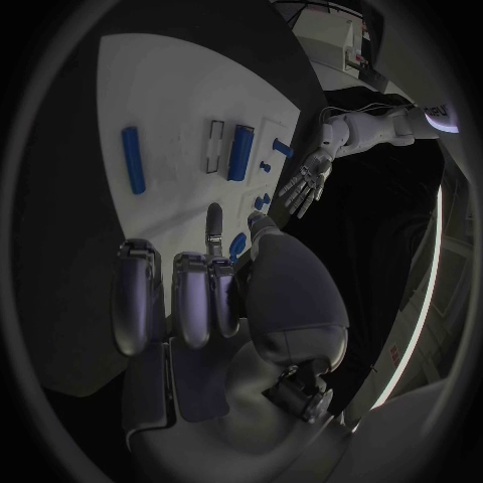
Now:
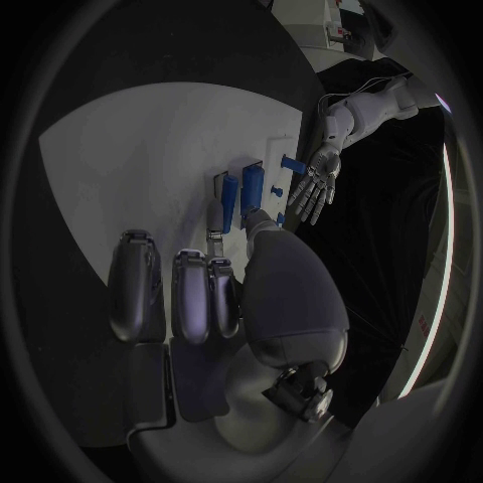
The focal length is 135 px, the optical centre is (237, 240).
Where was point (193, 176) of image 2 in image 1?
[194, 121]
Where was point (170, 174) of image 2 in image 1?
[177, 110]
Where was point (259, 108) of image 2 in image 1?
[259, 89]
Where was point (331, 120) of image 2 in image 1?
[327, 127]
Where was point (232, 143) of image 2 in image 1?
[232, 108]
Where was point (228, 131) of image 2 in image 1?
[230, 97]
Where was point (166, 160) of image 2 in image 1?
[176, 98]
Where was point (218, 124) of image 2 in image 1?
[223, 88]
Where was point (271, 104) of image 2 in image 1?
[271, 91]
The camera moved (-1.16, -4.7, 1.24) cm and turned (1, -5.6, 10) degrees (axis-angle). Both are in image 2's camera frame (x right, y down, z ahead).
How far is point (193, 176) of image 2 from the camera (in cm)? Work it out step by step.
Same point in image 1: (194, 121)
Lens distortion: too large to triangulate
Depth: about 11.8 cm
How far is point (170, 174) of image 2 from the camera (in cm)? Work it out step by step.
Same point in image 1: (177, 110)
Lens distortion: too large to triangulate
Depth: about 9.9 cm
